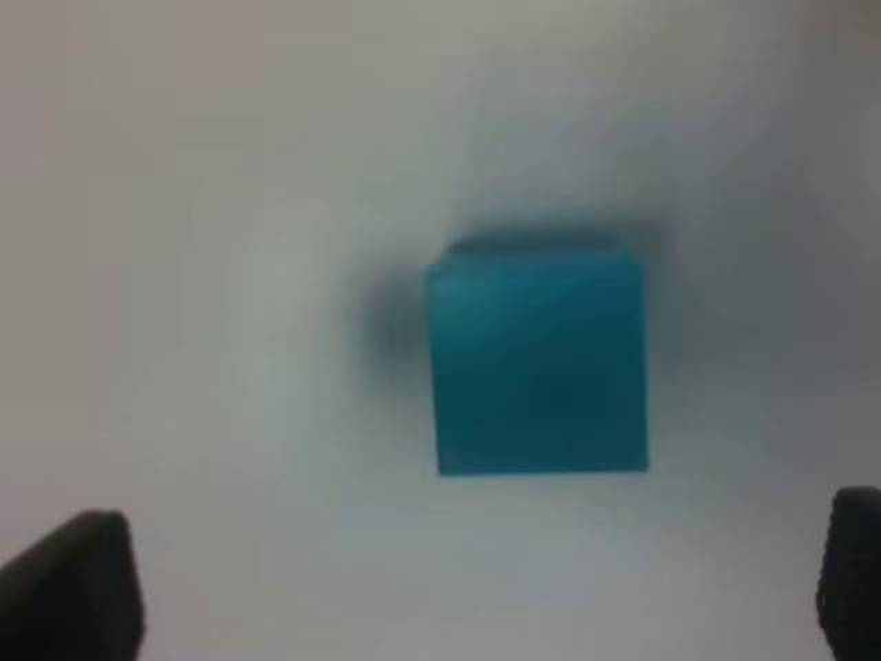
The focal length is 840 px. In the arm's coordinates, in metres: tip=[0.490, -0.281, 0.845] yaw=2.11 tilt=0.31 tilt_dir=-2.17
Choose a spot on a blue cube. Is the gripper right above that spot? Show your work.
Blue cube: pixel (537, 331)
Where the gripper would land: (478, 459)
Error right in the image ≈ 0.011 m
Error up in the image ≈ 0.026 m
Image right, in the arm's axes = (cos(yaw), sin(yaw)) = (cos(2.11), sin(2.11)) = (-0.513, 0.858)
Image up, in the arm's axes = (-sin(yaw), cos(yaw)) = (-0.858, -0.513)
Move = error right · image right + error up · image up = 0.011 · (-0.513, 0.858) + 0.026 · (-0.858, -0.513) = (-0.028, -0.004) m
Goal = tip + move = (0.490, -0.281) + (-0.028, -0.004) = (0.462, -0.285) m
Length of the move = √((-0.028)² + (-0.004)²) = 0.028 m
Lined up (within 0.02 m)? 0.028 ≥ 0.02, so no
